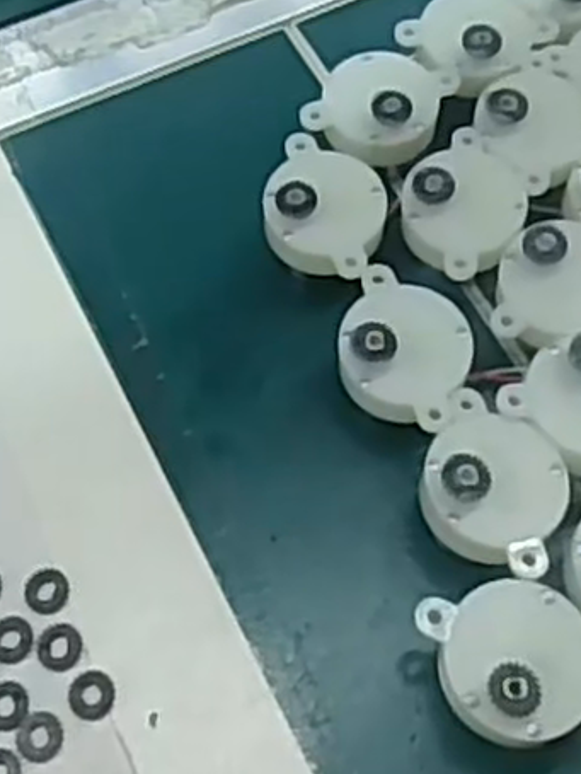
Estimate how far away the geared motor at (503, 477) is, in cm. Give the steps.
Edge pixels: (427, 450), (559, 526)
Real size: about 3.6 cm
Size in pixels = sqrt((559 - 427)^2 + (526 - 450)^2) = 152 px
Focal length: about 1160 px
Distance = focal length * real size / size in pixels = 1160 * 3.6 / 152 = 27.5 cm
